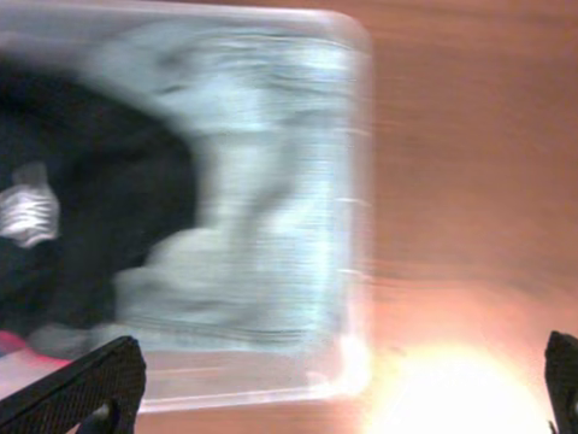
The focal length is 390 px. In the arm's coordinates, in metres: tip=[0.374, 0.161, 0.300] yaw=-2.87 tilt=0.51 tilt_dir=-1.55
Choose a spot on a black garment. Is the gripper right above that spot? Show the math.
Black garment: at (27, 118)
Going straight down, the gripper lands at: (294, 279)
Error right in the picture ≈ -0.180 m
Error up in the picture ≈ 0.107 m
Picture right, in the arm's axes = (cos(yaw), sin(yaw)) = (cos(-2.87), sin(-2.87)) = (-0.963, -0.268)
Picture up, in the arm's axes = (-sin(yaw), cos(yaw)) = (0.268, -0.963)
Move = error right × picture right + error up × picture up = -0.180 × (-0.963, -0.268) + 0.107 × (0.268, -0.963) = (0.202, -0.055) m
Goal = tip + move = (0.374, 0.161) + (0.202, -0.055) = (0.576, 0.106) m
Distance to move = √(0.202² + (-0.055)²) = 0.209 m
Lined up (within 0.02 m)? 0.209 ≥ 0.02, so no
